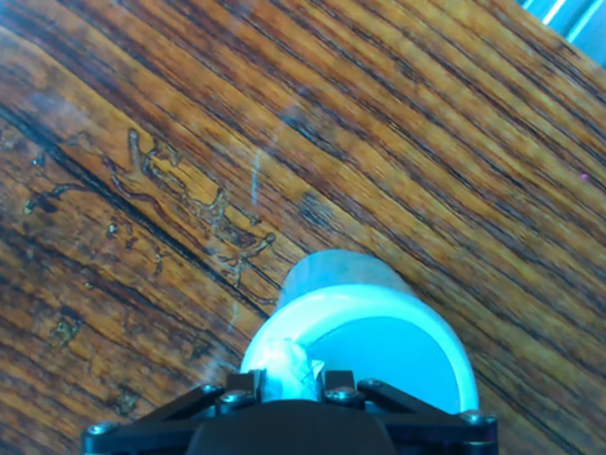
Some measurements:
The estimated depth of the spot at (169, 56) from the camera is 16.1 in.
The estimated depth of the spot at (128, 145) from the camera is 16.6 in.
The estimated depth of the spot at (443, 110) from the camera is 16.3 in.
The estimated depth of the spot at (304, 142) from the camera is 16.6 in.
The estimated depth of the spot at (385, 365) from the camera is 11.7 in.
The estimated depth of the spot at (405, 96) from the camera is 16.3 in.
